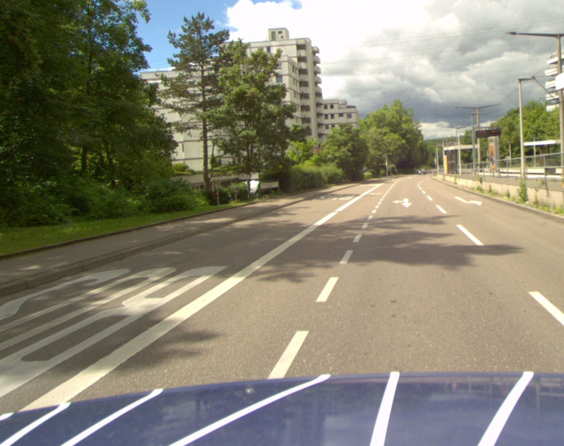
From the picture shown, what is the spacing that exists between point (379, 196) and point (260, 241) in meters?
14.6

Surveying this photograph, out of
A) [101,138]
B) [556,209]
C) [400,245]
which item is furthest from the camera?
[101,138]

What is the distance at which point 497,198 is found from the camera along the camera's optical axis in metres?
16.3

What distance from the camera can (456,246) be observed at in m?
7.72

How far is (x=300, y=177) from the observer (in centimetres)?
2980

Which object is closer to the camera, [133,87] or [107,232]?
[107,232]

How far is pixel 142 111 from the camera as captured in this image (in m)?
24.2

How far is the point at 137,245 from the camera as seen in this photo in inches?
423

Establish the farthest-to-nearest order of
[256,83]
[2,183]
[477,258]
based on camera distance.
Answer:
[256,83] → [2,183] → [477,258]

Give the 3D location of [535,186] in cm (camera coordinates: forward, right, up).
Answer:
(1213, 891, 116)

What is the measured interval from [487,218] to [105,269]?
9.85 metres

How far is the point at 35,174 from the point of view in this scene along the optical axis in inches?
704

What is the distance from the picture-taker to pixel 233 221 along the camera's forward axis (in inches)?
568

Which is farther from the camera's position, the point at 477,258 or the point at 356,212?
the point at 356,212

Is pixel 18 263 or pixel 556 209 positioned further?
pixel 556 209

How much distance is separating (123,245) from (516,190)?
13661mm

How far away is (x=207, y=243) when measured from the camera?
10991mm

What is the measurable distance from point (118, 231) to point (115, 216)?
6.82 meters

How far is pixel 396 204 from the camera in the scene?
17.7 m

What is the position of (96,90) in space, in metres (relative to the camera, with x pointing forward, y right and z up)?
(22.71, -8.75, 6.78)

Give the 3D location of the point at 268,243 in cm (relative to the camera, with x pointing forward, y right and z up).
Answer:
(1030, -18, -47)

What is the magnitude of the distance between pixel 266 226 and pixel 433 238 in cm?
619

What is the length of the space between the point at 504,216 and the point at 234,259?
8541mm
